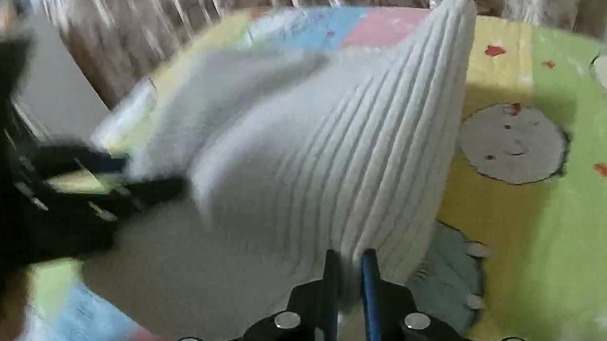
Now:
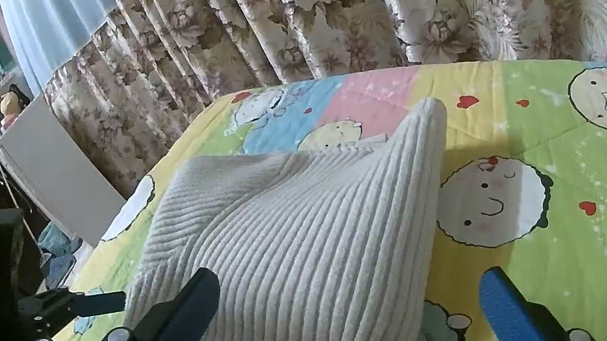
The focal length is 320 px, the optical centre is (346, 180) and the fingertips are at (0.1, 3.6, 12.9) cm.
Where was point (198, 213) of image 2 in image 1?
[208, 108]
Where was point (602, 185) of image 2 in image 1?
out of view
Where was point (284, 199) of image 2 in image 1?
[299, 93]
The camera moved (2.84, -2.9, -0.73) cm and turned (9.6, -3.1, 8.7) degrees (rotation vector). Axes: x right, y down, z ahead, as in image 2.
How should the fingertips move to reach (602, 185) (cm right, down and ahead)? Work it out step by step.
In image 1: out of view, so can't triangulate
Estimated depth ≈ 19.4 cm
Right of the camera ≈ 20.4 cm
Down from the camera ≈ 0.4 cm
Offset = (right, down, depth) − fingertips = (20.4, 0.4, 19.4) − (0.1, 3.6, 12.9) = (20.3, -3.2, 6.5) cm
Would the fingertips close on that exact spot? no
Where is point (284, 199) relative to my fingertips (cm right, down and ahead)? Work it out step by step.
In image 1: (299, 93)
Lens distortion: small
Corrected for the turn = (299, 93) rotated by (-9.6, 3.1, -8.7) degrees = (309, 155)
Shift in y = 155 − 199 = -44 px
Pixels from centre = 155 − 180 = -25 px
Depth = (focal length × move down − pixels from centre × move ahead) / shift = (320 × (-2.9) − (-25) × (-0.73)) / (-44) = (-928 − 18.25) / (-44) = -946.25 / (-44) = 21.5 cm
Right of the camera = (x − centre x) × depth / focal length = (284 − 346) × 21.5 / 320 = -4.2 cm
Down from the camera = (y − centre y) × depth / focal length = (199 − 180) × 21.5 / 320 = 1.3 cm
Offset = (right, down, depth) − fingertips = (-4.2, 1.3, 21.5) − (0.1, 3.6, 12.9) = (-4.3, -2.3, 8.6) cm
Would the fingertips close on that exact spot? no
